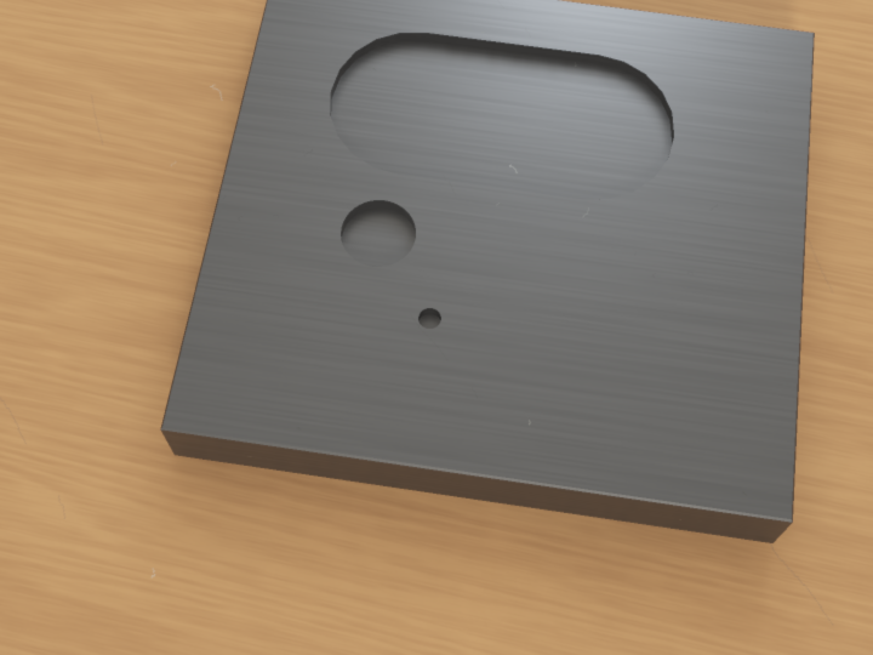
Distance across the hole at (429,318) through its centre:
6mm
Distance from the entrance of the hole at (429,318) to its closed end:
3mm
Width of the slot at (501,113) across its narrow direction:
45mm
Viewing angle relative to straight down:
24°
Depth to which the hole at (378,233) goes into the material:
4mm
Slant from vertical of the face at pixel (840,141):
90°
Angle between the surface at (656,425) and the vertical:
90°
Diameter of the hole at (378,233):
19mm
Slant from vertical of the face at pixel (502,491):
0°
